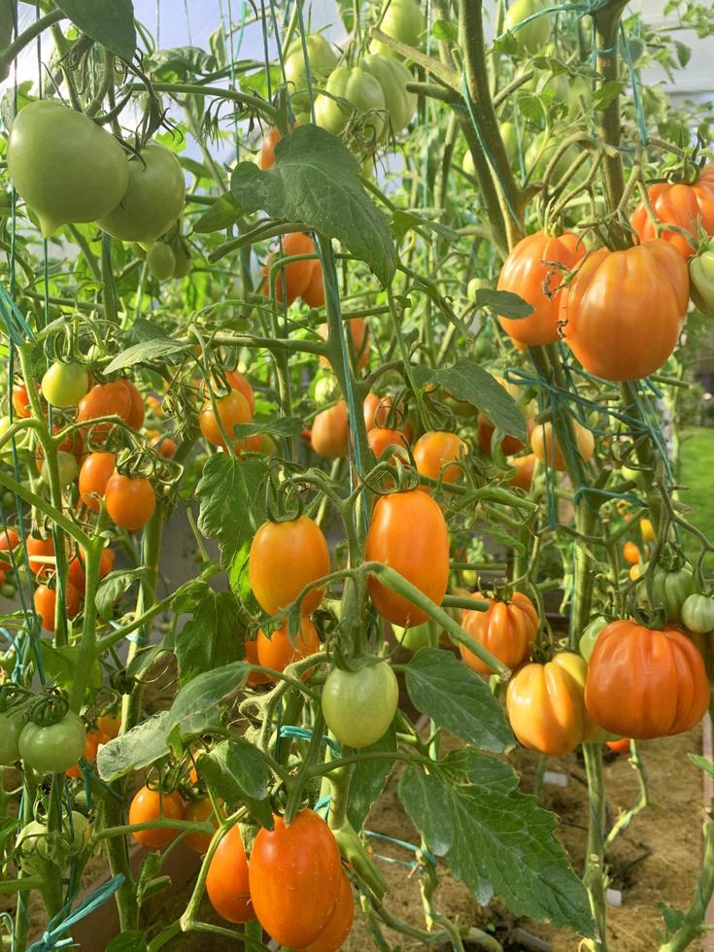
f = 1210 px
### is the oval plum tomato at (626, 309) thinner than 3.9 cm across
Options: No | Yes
No

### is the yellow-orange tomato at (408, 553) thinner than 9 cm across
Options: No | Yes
Yes

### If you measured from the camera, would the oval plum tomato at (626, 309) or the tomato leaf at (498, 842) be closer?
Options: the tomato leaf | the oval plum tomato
the tomato leaf

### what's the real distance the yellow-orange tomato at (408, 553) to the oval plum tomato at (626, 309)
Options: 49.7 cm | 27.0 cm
27.0 cm

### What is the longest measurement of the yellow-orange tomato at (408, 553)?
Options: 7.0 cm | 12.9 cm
7.0 cm

